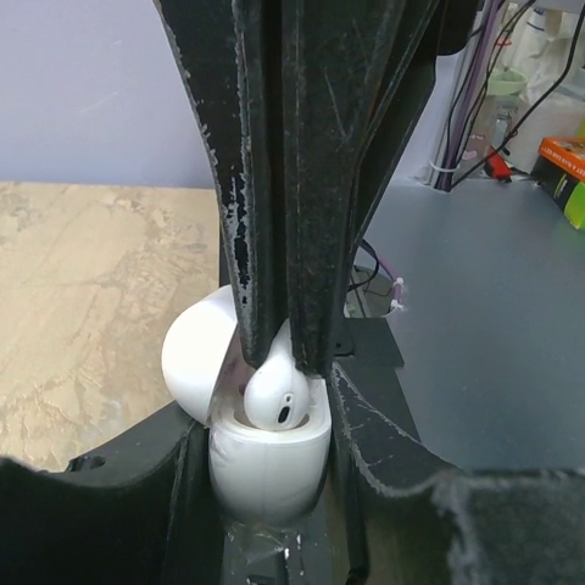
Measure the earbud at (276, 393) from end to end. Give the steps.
Physical size: about 1.7 cm
Edge pixels: (276, 336), (276, 430)
Size in pixels = 430 - 336 = 94 px
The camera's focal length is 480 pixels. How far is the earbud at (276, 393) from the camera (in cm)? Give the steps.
Depth = focal length * physical size / size in pixels = 480 * 1.7 / 94 = 8.7 cm
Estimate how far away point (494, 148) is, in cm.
77.2
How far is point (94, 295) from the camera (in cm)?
46.0
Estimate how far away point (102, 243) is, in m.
0.532
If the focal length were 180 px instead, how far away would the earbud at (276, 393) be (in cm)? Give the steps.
Depth = focal length * physical size / size in pixels = 180 * 1.7 / 94 = 3.3 cm
